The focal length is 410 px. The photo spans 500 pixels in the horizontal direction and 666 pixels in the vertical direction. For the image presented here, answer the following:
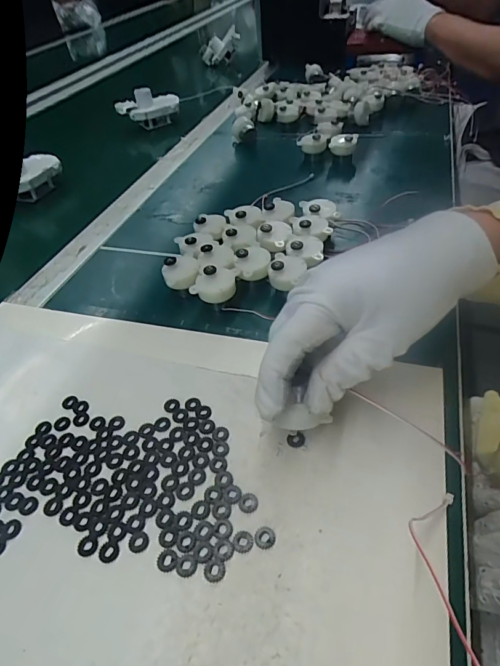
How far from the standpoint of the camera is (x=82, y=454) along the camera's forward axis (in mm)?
260

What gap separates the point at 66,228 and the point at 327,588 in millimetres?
580

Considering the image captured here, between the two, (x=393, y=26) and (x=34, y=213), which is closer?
(x=34, y=213)

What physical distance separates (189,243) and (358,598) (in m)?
0.291

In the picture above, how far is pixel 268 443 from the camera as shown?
9.98 inches

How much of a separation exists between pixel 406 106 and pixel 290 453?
595mm

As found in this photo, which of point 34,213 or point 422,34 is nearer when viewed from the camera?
point 34,213

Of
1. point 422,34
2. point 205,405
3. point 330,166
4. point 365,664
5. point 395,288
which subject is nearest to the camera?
point 365,664

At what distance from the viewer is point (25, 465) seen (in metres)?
0.258

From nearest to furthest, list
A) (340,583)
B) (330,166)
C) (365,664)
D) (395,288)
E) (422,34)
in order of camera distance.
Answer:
1. (365,664)
2. (340,583)
3. (395,288)
4. (330,166)
5. (422,34)

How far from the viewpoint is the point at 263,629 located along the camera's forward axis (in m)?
0.186

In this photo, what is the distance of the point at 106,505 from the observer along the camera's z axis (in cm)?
23.5

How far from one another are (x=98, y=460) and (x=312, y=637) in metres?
0.154

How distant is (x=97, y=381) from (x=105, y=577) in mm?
134

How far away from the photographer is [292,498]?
0.227 meters

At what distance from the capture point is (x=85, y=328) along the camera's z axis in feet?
1.127

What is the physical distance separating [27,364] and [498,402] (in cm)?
45.3

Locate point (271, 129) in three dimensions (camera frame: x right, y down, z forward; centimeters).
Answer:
(3.3, -30.7, 61.6)

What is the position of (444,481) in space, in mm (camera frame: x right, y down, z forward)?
(107, 82, 224)

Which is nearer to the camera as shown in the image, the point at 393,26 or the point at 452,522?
the point at 452,522

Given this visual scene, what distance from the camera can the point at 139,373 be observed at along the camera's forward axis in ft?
0.995

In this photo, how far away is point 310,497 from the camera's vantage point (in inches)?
8.90

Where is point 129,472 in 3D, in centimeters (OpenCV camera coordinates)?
(-7.3, 8.5, 24.8)
